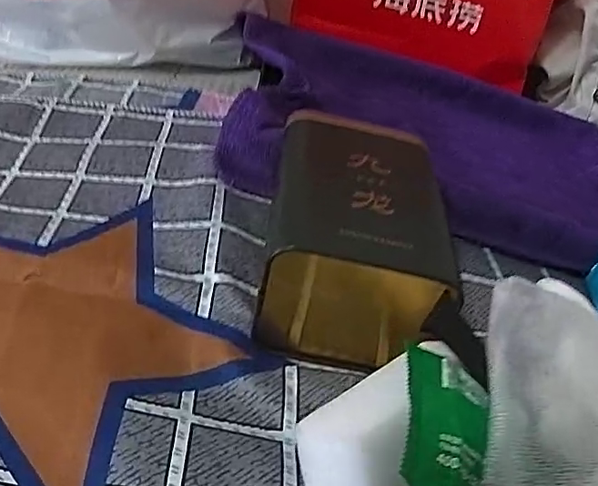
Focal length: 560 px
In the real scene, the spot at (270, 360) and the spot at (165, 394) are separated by 2.0 in, point to point.
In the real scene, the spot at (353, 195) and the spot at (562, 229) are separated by 6.8 in, point to point.
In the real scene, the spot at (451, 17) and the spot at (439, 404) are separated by 15.8 in, point to point.
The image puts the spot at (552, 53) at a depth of 20.0 in.
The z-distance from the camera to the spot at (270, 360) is 9.5 in.
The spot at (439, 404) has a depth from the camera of 6.8 in.
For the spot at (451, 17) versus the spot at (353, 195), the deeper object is the spot at (451, 17).
